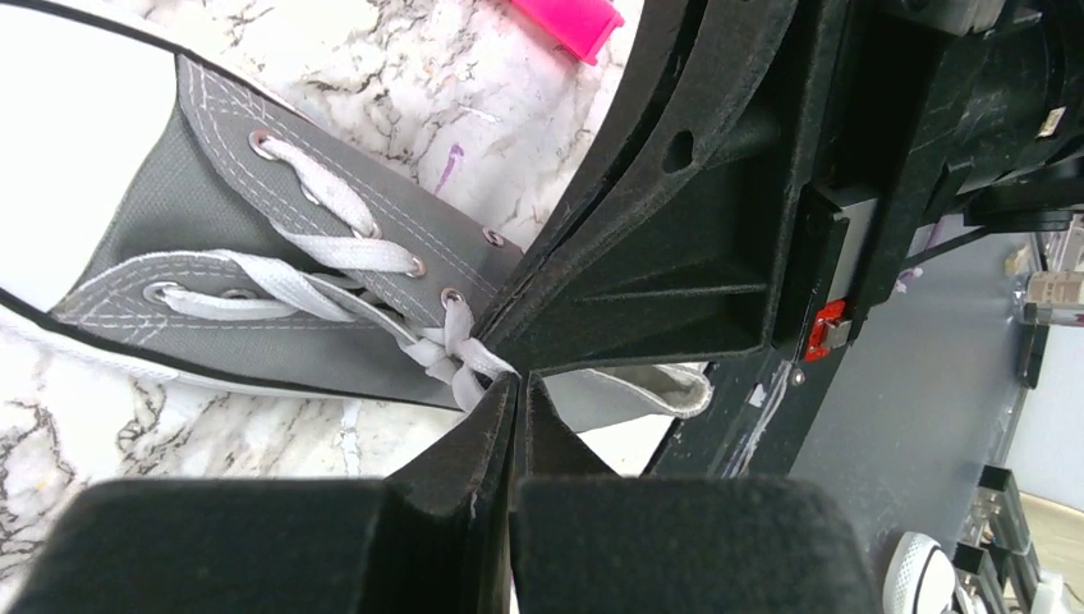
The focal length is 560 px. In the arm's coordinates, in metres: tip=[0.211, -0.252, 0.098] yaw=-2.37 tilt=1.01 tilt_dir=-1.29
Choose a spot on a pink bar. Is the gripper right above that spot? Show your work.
Pink bar: pixel (574, 26)
Going straight down, the gripper lands at: (432, 365)
Offset right in the picture ≈ 0.074 m
Offset up in the picture ≈ 0.142 m
Picture right, in the arm's axes = (cos(yaw), sin(yaw)) = (cos(-2.37), sin(-2.37)) = (-0.717, -0.697)
Picture up, in the arm's axes = (-sin(yaw), cos(yaw)) = (0.697, -0.717)
Move = offset right * picture right + offset up * picture up = 0.074 * (-0.717, -0.697) + 0.142 * (0.697, -0.717) = (0.046, -0.153) m
Target = tip + move = (0.211, -0.252) + (0.046, -0.153) = (0.257, -0.405) m
Length of the move = sqrt(0.046^2 + (-0.153)^2) = 0.160 m
Lined up (within 0.02 m)? 0.160 >= 0.02, so no
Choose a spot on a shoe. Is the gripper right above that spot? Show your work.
Shoe: pixel (232, 261)
Going straight down, the gripper lands at: (432, 365)
Offset right in the picture ≈ -0.063 m
Offset up in the picture ≈ 0.032 m
Picture right, in the arm's axes = (cos(yaw), sin(yaw)) = (cos(-2.37), sin(-2.37)) = (-0.717, -0.697)
Picture up, in the arm's axes = (-sin(yaw), cos(yaw)) = (0.697, -0.717)
Move = offset right * picture right + offset up * picture up = -0.063 * (-0.717, -0.697) + 0.032 * (0.697, -0.717) = (0.067, 0.021) m
Target = tip + move = (0.211, -0.252) + (0.067, 0.021) = (0.278, -0.231) m
Length of the move = sqrt(0.067^2 + 0.021^2) = 0.070 m
Lined up (within 0.02 m)? 0.070 >= 0.02, so no
